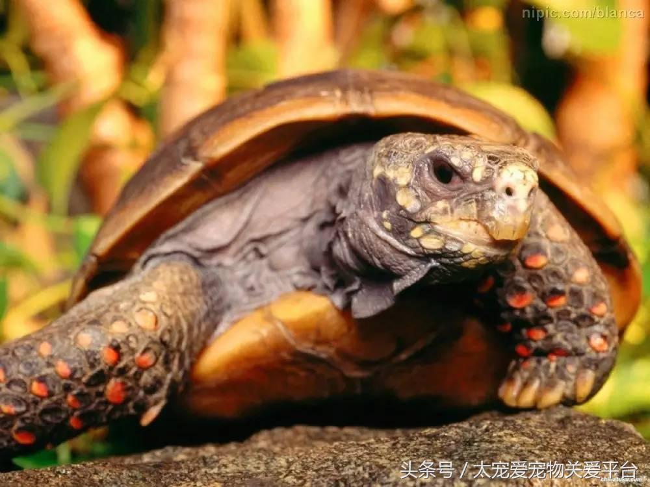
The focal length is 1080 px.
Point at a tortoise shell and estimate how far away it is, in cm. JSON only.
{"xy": [325, 124], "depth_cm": 39.0}
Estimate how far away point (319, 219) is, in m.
0.400
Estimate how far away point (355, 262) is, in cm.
36.6
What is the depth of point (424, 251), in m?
0.336
